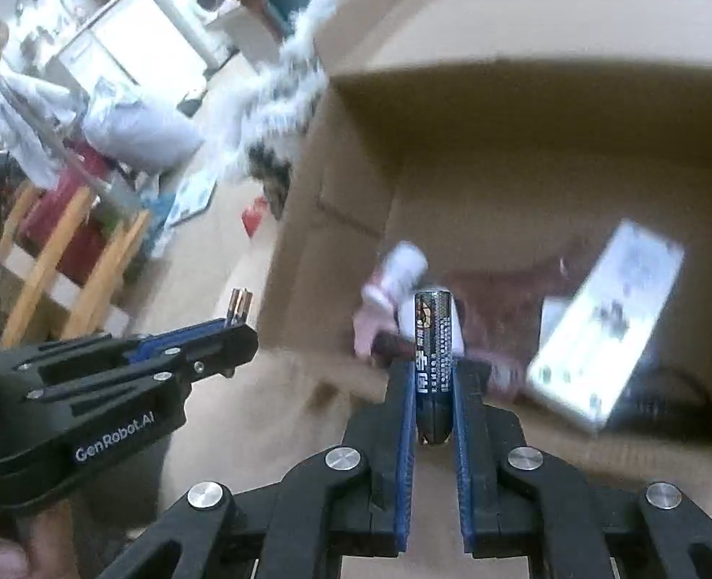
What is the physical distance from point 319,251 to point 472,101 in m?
0.143

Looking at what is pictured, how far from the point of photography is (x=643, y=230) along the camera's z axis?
9.22 inches

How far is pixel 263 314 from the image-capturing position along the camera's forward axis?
27.7 centimetres

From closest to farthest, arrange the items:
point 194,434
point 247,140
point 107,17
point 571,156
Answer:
point 571,156
point 194,434
point 247,140
point 107,17

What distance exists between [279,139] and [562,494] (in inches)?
15.13

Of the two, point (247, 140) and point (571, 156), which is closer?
point (571, 156)

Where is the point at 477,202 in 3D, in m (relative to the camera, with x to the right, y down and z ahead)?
(0.088, -0.063, 0.310)

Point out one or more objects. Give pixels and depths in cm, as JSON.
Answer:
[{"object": "dark battery", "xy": [435, 346], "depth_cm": 11.7}, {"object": "wooden rack", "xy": [55, 259], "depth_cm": 134.8}]

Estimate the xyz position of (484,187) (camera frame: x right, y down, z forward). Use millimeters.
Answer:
(93, -74, 308)

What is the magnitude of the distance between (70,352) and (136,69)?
8.670 feet

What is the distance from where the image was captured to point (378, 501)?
0.246 ft

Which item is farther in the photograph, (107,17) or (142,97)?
(107,17)

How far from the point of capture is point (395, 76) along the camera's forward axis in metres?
0.252

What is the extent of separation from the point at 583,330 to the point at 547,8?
0.645 ft

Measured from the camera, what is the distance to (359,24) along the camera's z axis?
29.5 cm

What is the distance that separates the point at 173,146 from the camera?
1893mm

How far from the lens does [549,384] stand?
19.1 centimetres

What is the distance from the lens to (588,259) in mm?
254
